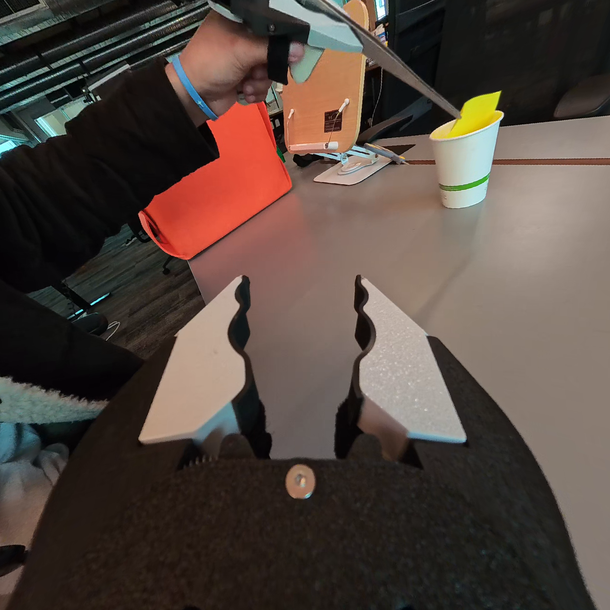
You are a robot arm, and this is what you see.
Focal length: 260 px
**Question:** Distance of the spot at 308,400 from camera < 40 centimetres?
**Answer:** yes

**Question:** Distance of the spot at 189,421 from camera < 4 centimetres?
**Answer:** no

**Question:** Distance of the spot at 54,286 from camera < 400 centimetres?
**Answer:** yes

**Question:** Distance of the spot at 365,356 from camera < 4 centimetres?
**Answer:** no

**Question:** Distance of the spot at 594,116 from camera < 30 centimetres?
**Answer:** no

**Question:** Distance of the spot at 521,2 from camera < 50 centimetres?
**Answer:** no

